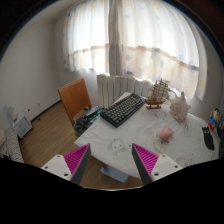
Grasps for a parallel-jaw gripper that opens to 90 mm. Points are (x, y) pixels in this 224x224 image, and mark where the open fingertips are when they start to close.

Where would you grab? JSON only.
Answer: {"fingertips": [[160, 130], [171, 137]]}

